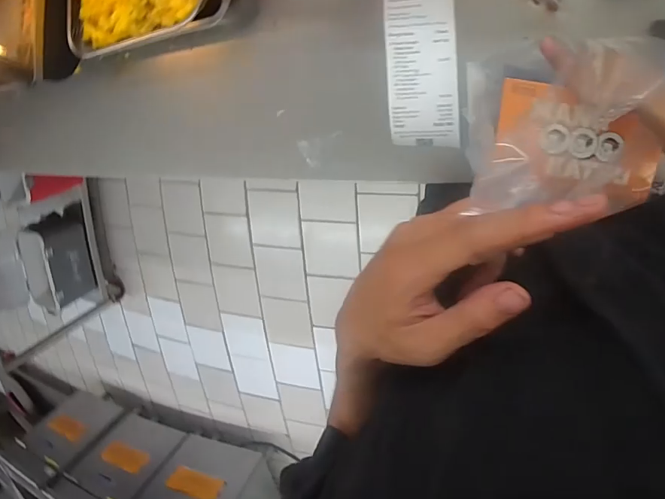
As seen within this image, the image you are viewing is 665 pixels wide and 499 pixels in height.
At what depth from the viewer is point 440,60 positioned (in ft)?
1.54

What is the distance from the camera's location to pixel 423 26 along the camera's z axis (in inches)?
18.16

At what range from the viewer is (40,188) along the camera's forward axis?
4.923ft

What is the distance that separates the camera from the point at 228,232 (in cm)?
152.3

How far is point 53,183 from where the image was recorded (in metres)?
1.56

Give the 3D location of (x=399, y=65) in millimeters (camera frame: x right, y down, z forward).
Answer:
(71, -206, 488)

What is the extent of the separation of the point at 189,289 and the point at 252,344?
0.32 m

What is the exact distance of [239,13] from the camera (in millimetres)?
572

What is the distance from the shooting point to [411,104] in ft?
1.65

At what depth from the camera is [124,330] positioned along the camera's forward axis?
2.01 metres

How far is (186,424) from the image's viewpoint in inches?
85.73

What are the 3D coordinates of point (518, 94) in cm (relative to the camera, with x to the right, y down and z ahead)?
(17.7, -14.8, 40.1)

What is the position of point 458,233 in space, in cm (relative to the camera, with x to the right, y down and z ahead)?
(5.7, -0.7, 20.6)
